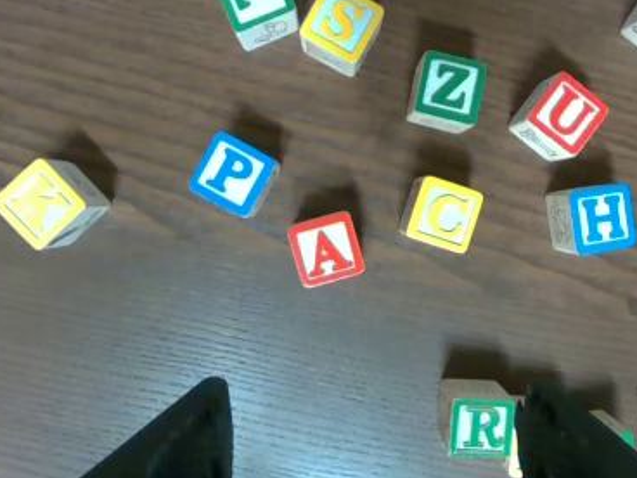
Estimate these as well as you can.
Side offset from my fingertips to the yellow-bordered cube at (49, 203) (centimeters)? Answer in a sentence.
The arm's lateral step to align the jaws with the yellow-bordered cube at (49, 203) is 14.2 centimeters to the left.
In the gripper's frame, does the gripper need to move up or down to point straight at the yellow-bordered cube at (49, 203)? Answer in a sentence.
In the tool frame, the vertical direction toward the yellow-bordered cube at (49, 203) is down.
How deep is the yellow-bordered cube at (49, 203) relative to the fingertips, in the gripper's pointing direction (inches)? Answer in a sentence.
Measured along the approach axis, the fingertips are short of the yellow-bordered cube at (49, 203) by 6.0 inches.
